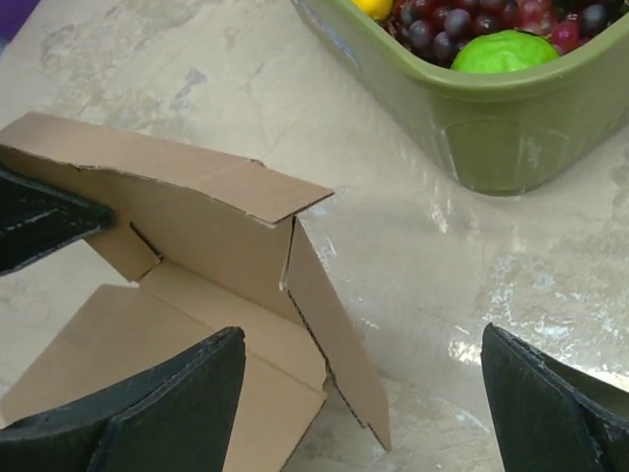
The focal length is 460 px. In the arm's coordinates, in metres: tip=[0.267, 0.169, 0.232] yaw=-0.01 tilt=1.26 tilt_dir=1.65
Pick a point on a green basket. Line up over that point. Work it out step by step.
Green basket: at (505, 133)
Where the gripper would land: (443, 403)
Error right in the picture ≈ 0.061 m
Error up in the picture ≈ 0.143 m
Picture right, in the arm's axes = (cos(yaw), sin(yaw)) = (cos(-0.01), sin(-0.01)) = (1.000, -0.010)
Picture up, in the arm's axes = (-sin(yaw), cos(yaw)) = (0.010, 1.000)
Move = error right · picture right + error up · picture up = 0.061 · (1.000, -0.010) + 0.143 · (0.010, 1.000) = (0.062, 0.142) m
Target = tip + move = (0.267, 0.169) + (0.062, 0.142) = (0.329, 0.311) m
Distance to move = √(0.062² + 0.142²) = 0.155 m
Already lined up (within 0.02 m)? 0.155 ≥ 0.02, so no
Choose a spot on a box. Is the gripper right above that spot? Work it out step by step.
Box: at (195, 277)
Where the gripper would land: (443, 403)
Error right in the picture ≈ -0.163 m
Error up in the picture ≈ 0.083 m
Picture right, in the arm's axes = (cos(yaw), sin(yaw)) = (cos(-0.01), sin(-0.01)) = (1.000, -0.010)
Picture up, in the arm's axes = (-sin(yaw), cos(yaw)) = (0.010, 1.000)
Move = error right · picture right + error up · picture up = -0.163 · (1.000, -0.010) + 0.083 · (0.010, 1.000) = (-0.162, 0.085) m
Target = tip + move = (0.267, 0.169) + (-0.162, 0.085) = (0.105, 0.254) m
Distance to move = √((-0.162)² + 0.085²) = 0.183 m
Lined up (within 0.02 m)? 0.183 ≥ 0.02, so no
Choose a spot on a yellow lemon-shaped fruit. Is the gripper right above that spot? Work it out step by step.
Yellow lemon-shaped fruit: at (377, 7)
Where the gripper would land: (443, 403)
Error right in the picture ≈ -0.028 m
Error up in the picture ≈ 0.332 m
Picture right, in the arm's axes = (cos(yaw), sin(yaw)) = (cos(-0.01), sin(-0.01)) = (1.000, -0.010)
Picture up, in the arm's axes = (-sin(yaw), cos(yaw)) = (0.010, 1.000)
Move = error right · picture right + error up · picture up = -0.028 · (1.000, -0.010) + 0.332 · (0.010, 1.000) = (-0.025, 0.332) m
Target = tip + move = (0.267, 0.169) + (-0.025, 0.332) = (0.242, 0.501) m
Distance to move = √((-0.025)² + 0.332²) = 0.333 m
Lined up (within 0.02 m)? 0.333 ≥ 0.02, so no
